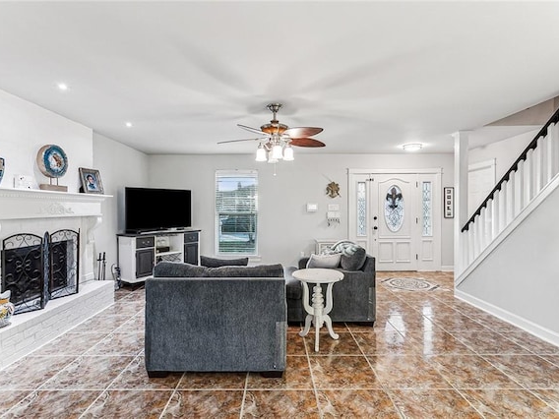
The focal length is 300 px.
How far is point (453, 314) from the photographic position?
391 centimetres

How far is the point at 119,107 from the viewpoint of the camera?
3.49 m

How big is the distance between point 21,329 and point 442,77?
4534 mm

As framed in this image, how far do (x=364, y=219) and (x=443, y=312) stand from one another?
9.20 ft

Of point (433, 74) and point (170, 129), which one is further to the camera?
point (170, 129)

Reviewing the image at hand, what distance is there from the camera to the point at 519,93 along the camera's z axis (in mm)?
3183

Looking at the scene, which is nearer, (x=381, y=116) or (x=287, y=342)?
(x=287, y=342)

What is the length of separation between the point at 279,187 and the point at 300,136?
3.25 meters

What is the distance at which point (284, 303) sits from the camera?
2.43m

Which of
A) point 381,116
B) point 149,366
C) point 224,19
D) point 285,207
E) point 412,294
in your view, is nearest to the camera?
point 224,19

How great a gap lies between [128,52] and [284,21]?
124cm

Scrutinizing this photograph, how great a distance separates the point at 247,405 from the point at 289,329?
1411mm

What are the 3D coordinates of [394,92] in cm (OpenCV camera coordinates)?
(118, -120, 310)

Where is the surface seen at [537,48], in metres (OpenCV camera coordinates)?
(1.96, -1.22, 2.27)

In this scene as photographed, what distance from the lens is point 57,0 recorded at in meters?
1.71

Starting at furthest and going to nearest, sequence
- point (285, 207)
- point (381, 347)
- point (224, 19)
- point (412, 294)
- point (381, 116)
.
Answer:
point (285, 207)
point (412, 294)
point (381, 116)
point (381, 347)
point (224, 19)

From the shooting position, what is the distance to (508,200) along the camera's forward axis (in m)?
3.81

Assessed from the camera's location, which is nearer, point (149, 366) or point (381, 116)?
point (149, 366)

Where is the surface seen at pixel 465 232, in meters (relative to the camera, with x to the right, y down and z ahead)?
(2.81, 0.35, 4.55)

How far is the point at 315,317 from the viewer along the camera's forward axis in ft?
10.1

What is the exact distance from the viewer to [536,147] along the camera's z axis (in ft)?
11.4

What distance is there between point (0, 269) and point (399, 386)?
3791 millimetres

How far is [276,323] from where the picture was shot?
2.40 m
